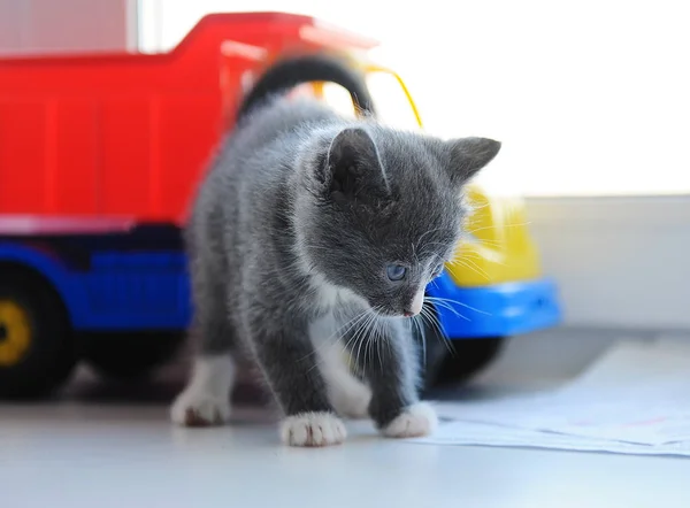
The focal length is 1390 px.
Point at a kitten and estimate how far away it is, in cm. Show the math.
Position in the image: (320, 266)
Edge pixels: (282, 438), (340, 69)
Span in the image = sqrt((340 - 282)**2 + (438 - 69)**2) = 374 px
Physical span ~ 16.5 cm
Depth = focal length * physical span / span in the image = 1390 * 16.5 / 374 = 61.3 cm
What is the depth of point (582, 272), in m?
0.82
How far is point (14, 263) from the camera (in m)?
0.71
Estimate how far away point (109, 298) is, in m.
0.71
